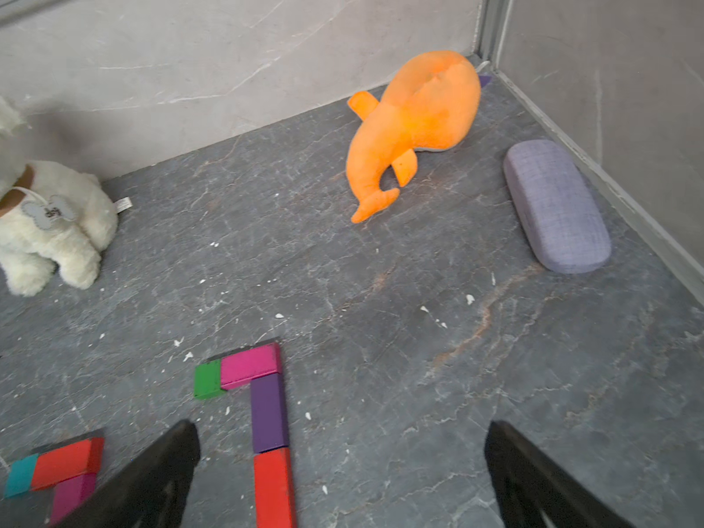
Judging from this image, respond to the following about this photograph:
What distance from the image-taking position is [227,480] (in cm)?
26.8

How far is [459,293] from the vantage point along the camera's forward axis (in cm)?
31.1

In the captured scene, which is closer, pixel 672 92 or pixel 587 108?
pixel 672 92

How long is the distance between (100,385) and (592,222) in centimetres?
54.3

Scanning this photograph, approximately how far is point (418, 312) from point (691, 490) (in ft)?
0.735

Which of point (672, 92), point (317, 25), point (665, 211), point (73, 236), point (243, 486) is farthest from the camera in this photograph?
point (317, 25)

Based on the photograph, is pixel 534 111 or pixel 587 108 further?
pixel 534 111

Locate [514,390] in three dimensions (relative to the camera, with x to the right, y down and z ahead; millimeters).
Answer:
(143, 104, 263)

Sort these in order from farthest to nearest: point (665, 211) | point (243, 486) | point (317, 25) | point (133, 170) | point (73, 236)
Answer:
1. point (133, 170)
2. point (317, 25)
3. point (73, 236)
4. point (665, 211)
5. point (243, 486)

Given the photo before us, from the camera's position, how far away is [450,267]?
32.6 centimetres

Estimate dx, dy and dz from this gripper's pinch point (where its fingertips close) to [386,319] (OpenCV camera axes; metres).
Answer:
(0.037, 0.003, 0.217)

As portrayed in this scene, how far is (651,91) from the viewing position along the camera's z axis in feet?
1.078

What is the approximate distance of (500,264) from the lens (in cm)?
31.8

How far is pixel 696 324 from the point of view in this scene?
0.263 meters

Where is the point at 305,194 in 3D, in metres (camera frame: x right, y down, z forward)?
(-0.066, -0.091, 0.412)

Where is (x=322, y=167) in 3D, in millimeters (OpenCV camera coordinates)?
(-43, -131, 432)

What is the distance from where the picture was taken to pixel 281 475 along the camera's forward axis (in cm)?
25.0

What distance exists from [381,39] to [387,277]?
1.255 feet

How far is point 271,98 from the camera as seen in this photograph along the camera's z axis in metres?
0.500

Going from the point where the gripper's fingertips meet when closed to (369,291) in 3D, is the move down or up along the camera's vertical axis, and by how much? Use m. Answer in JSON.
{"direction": "up", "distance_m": 0.022}

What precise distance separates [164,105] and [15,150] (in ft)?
0.638

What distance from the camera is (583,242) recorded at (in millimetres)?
279

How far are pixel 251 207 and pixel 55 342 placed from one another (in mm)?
294

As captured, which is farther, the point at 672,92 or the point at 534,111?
the point at 534,111

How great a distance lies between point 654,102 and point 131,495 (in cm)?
50.8

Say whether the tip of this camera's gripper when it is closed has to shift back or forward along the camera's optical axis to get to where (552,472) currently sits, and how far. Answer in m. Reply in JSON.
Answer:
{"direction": "back", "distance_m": 0.025}

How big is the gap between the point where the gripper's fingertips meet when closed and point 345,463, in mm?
199
